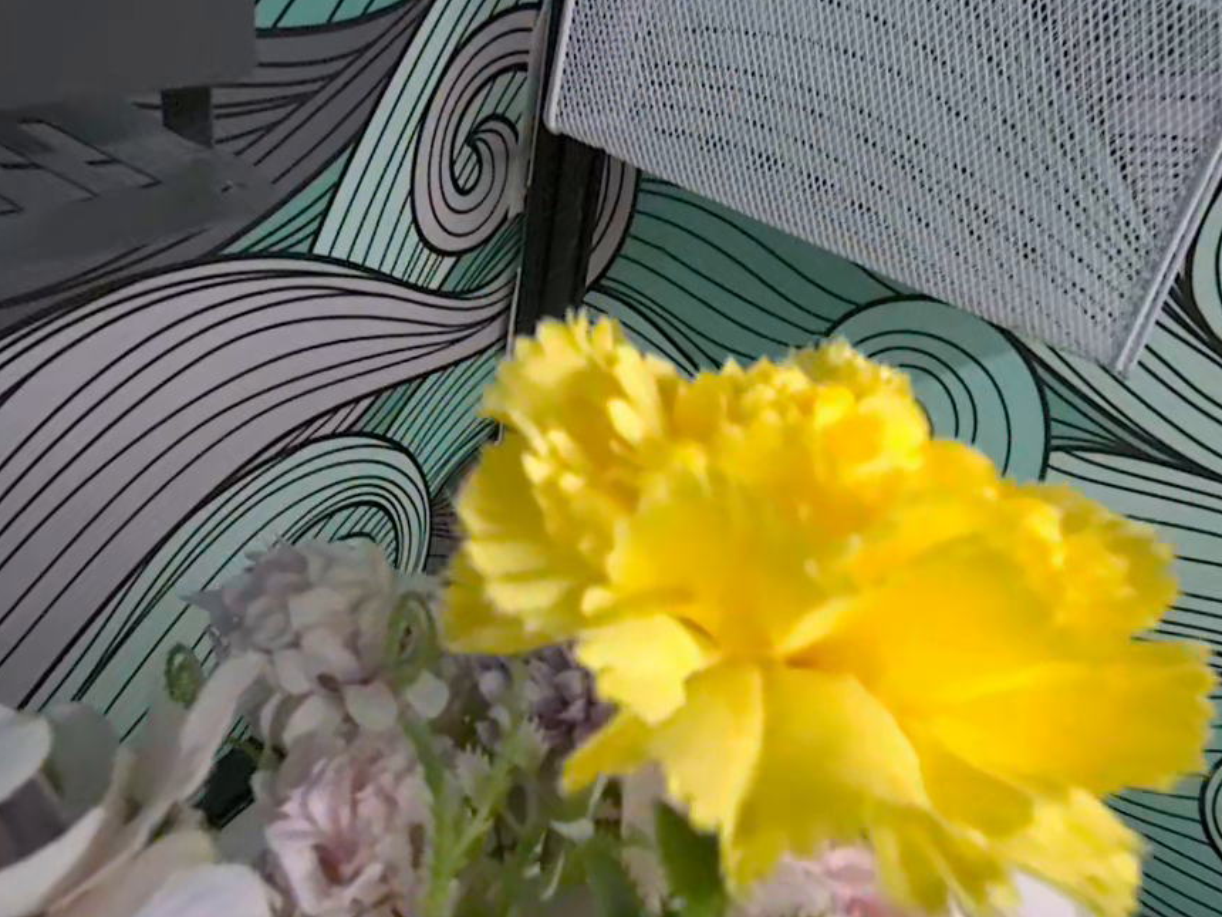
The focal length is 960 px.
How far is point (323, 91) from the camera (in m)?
0.40
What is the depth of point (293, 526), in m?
0.50
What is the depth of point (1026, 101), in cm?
36.0
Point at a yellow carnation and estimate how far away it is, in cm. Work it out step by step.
Location: (856, 621)
Edge pixels: (454, 576), (1205, 663)
Size in the image = √((1205 − 454)² + (663 − 576)²) = 756 px
Actual size ≈ 6.4 cm
Depth = focal length × actual size ÷ size in the image = 960 × 6.4 ÷ 756 = 8.1 cm
